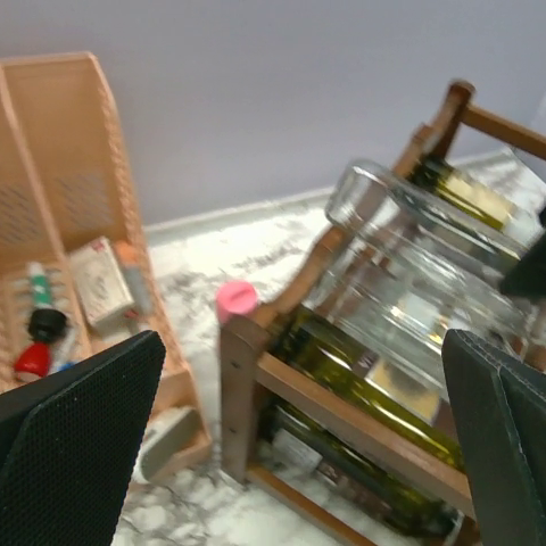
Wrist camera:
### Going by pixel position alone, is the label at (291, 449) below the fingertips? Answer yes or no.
Yes.

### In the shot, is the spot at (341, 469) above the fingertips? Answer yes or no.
No.

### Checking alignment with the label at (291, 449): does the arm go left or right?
Pretty sure it's left.

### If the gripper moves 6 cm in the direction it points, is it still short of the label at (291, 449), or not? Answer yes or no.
yes

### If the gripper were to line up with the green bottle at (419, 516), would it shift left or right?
Right!

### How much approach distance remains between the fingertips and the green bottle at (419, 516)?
Roughly 3.9 cm.

